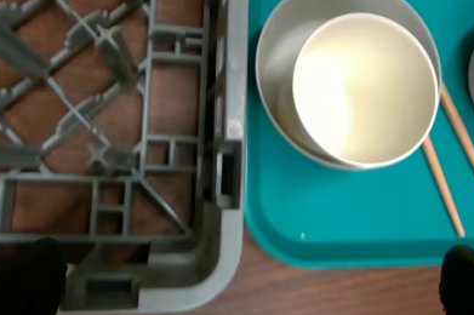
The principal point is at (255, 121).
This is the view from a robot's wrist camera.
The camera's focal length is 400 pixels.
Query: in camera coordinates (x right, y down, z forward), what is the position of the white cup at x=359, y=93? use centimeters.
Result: 5.2, -1.4, 19.7
